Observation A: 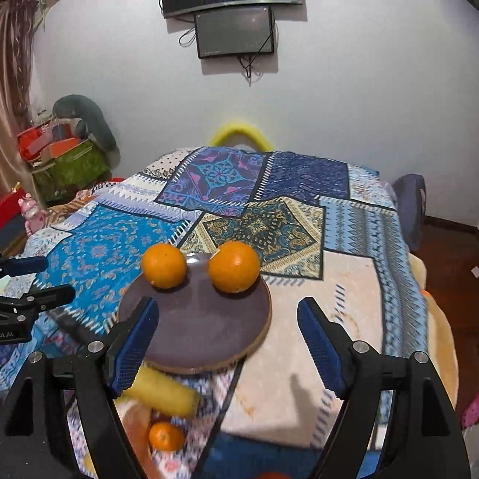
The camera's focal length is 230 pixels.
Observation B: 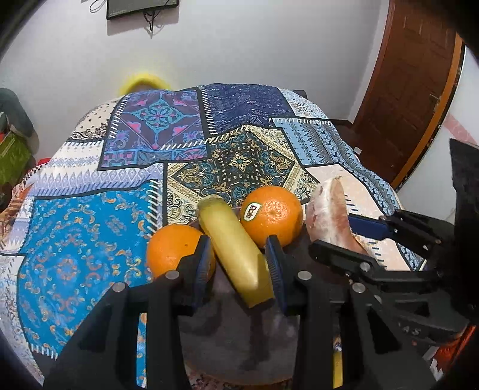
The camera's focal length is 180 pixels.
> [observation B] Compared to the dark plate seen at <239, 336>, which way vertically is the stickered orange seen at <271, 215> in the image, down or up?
up
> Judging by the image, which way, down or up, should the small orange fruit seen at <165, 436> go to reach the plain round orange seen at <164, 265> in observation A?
up
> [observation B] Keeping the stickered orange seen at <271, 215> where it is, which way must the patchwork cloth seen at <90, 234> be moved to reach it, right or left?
right
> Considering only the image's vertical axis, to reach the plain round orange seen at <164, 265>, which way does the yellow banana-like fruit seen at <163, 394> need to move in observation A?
up
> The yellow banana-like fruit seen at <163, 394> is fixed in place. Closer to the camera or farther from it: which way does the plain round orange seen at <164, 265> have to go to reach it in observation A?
closer
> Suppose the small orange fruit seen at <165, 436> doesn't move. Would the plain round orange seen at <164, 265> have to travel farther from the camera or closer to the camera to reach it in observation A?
closer
